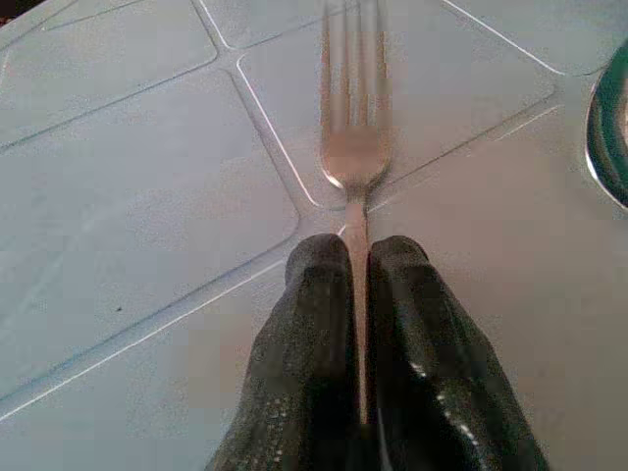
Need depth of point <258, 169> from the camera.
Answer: Point <258, 169> sits about 131 mm away.
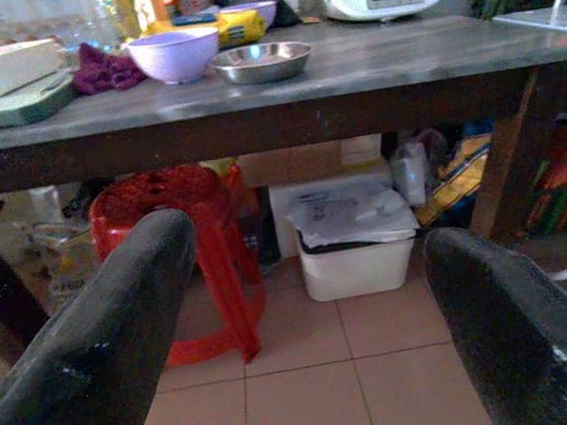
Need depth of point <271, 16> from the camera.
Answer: Point <271, 16> sits about 876 mm away.
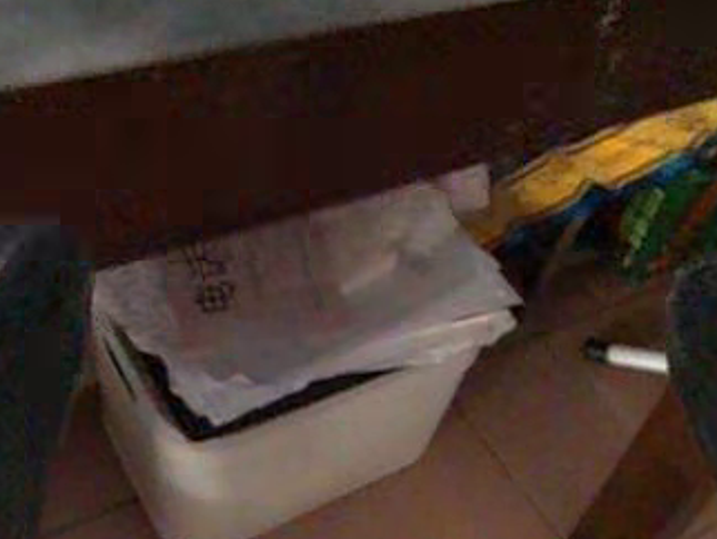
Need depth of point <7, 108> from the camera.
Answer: Point <7, 108> sits about 127 mm away.
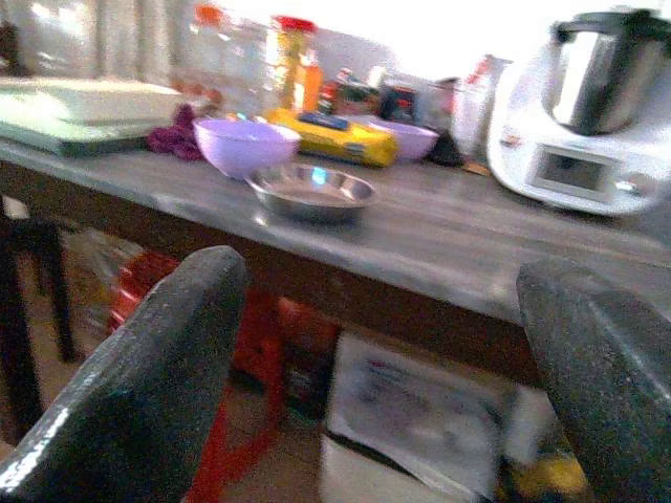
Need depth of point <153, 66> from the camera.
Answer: Point <153, 66> sits about 1203 mm away.
